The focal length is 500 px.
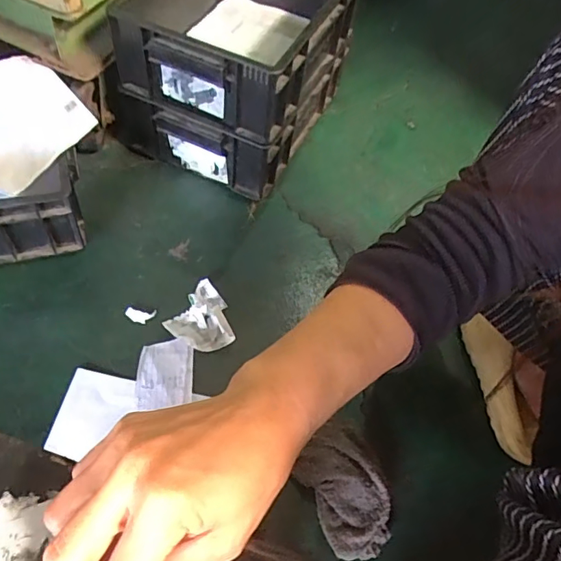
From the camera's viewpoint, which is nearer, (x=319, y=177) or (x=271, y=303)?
(x=271, y=303)

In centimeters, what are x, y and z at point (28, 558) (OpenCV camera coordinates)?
(-11.6, 12.8, 21.6)

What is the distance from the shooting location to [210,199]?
2.587 ft

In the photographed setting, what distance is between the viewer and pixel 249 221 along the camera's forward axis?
771mm

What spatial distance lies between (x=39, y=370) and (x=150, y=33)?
0.441m

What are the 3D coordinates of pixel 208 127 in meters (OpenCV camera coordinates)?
(-0.102, -0.210, 0.708)

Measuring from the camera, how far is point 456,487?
1.923ft

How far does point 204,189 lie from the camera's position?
2.616 feet

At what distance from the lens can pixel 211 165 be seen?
77.1 centimetres

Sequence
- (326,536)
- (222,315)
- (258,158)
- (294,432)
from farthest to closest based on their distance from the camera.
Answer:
(258,158) > (222,315) > (326,536) > (294,432)

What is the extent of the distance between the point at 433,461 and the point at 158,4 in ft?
2.490

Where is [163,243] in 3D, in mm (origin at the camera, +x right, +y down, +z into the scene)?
(-173, -53, 731)

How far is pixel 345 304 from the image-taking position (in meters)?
0.283

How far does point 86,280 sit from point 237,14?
531mm

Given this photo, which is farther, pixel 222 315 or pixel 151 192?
pixel 151 192

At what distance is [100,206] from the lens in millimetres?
746

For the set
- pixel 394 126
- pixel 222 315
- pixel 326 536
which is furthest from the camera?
pixel 394 126

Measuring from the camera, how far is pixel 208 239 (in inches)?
29.09

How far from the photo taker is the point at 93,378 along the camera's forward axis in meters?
0.597

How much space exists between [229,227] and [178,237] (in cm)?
7.9

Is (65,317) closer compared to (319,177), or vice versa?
(65,317)

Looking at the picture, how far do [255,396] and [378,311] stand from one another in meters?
0.084

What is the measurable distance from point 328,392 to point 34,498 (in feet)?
0.508
